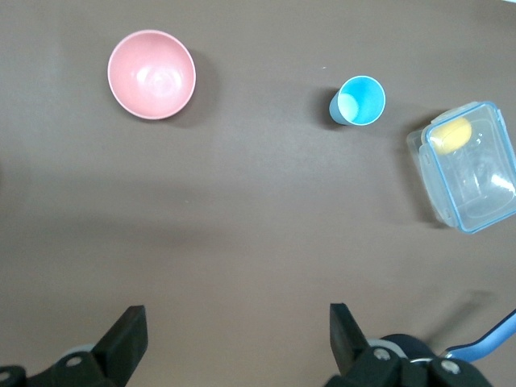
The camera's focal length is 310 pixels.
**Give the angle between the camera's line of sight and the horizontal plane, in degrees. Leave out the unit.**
83

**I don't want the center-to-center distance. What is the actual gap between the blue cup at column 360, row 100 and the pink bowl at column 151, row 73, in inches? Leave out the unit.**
9

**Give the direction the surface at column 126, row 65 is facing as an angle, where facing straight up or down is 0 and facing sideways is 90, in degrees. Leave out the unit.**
42

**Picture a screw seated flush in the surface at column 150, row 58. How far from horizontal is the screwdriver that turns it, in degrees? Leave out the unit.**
64

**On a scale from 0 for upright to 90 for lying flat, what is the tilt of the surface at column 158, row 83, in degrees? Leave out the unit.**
89

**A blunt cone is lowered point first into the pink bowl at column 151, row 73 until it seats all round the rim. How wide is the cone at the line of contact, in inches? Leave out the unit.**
5

